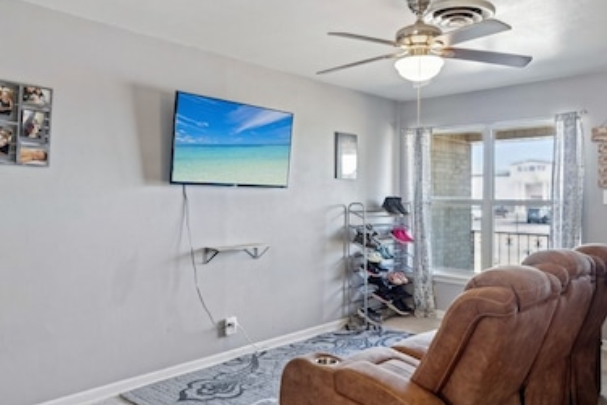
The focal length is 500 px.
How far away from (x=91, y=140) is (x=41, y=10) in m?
0.83

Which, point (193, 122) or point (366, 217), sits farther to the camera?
point (366, 217)

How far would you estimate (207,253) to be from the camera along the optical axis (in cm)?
413

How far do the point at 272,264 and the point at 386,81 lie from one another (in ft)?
6.99

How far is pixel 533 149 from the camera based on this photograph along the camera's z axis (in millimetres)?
4937

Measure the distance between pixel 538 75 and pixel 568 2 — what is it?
1774mm

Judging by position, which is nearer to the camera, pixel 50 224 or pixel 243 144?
pixel 50 224

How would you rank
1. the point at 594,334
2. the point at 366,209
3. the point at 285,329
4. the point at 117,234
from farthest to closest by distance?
the point at 366,209
the point at 285,329
the point at 117,234
the point at 594,334

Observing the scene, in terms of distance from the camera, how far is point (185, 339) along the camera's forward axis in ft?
13.1

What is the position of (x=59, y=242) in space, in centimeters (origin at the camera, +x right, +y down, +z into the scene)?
(-154, 25, 335)

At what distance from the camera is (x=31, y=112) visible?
3.22m

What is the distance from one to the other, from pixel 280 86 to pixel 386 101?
1674mm

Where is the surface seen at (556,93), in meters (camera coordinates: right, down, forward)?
(2.43, -1.05, 4.61)

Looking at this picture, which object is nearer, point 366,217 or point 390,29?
point 390,29

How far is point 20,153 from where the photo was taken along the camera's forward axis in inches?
125

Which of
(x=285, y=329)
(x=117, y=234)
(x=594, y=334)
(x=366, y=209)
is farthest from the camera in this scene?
(x=366, y=209)

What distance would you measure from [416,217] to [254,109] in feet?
8.04

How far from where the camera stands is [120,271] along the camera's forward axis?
3.64 meters

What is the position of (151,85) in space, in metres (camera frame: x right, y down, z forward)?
(-1.10, -0.86, 3.79)

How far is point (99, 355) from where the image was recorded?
353 centimetres

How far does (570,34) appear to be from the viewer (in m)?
3.39

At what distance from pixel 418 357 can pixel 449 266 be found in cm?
326

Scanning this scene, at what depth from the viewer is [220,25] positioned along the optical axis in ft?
11.4
